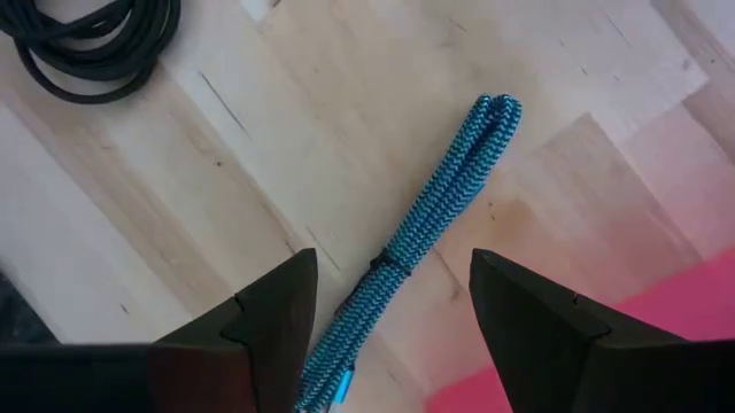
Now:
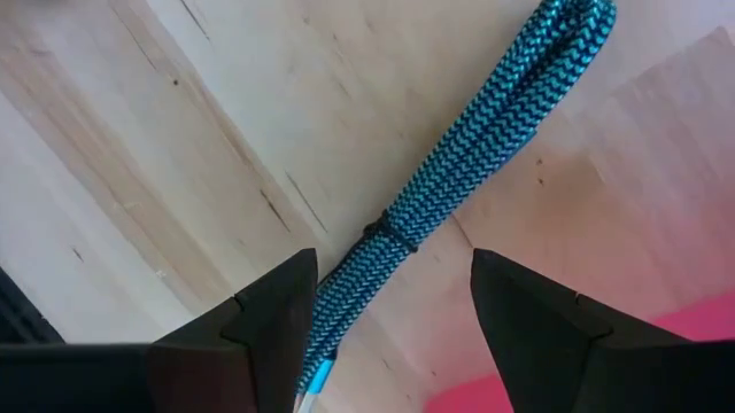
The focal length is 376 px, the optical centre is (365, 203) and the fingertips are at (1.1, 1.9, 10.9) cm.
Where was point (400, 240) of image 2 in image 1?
[398, 267]
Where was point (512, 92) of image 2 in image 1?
[465, 159]
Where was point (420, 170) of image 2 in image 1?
[408, 215]
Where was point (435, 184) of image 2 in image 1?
[420, 224]
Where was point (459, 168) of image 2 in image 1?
[436, 211]
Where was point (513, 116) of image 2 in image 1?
[467, 174]
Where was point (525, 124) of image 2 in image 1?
[475, 179]
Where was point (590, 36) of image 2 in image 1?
[507, 122]
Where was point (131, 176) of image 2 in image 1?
[178, 238]
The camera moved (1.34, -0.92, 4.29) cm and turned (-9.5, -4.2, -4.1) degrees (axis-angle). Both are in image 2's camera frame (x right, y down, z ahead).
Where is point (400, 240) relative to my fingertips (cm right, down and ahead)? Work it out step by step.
In image 1: (398, 267)
Lens distortion: small
Without the rotation = (398, 267) rotated by (9.5, 4.2, 4.1) degrees = (423, 208)
Shift in y = 208 - 240 = -32 px
Pixels from centre = 208 - 203 = 5 px
Depth = (focal length * move down - pixels from centre * move ahead) / shift = (376 * (-0.92) - 5 * 4.29) / (-32) = (-345.92 - 21.45) / (-32) = -367.37 / (-32) = 11.5 cm
Right of the camera = (x - centre x) * depth / focal length = (400 - 365) * 11.5 / 376 = 1.1 cm
Down from the camera = (y - centre y) * depth / focal length = (240 - 203) * 11.5 / 376 = 1.1 cm
Offset = (right, down, depth) - fingertips = (1.1, 1.1, 11.5) - (1.1, 1.9, 10.9) = (0.0, -0.8, 0.6) cm
Between the fingers? maybe
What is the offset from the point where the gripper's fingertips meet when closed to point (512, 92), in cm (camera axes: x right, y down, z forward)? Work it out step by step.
In image 1: (465, 159)
Lens distortion: small
Without the rotation = (465, 159) rotated by (9.5, 4.2, 4.1) degrees = (504, 101)
Shift in y = 101 - 92 = 9 px, too small to triangulate
Depth by eye: about 9.8 cm
Right of the camera = (x - centre x) * depth / focal length = (512 - 365) * 9.8 / 376 = 3.8 cm
Down from the camera = (y - centre y) * depth / focal length = (92 - 203) * 9.8 / 376 = -2.9 cm
Offset = (right, down, depth) - fingertips = (3.8, -2.9, 9.8) - (1.1, 1.9, 10.9) = (2.7, -4.8, -1.1) cm
Between the fingers? no
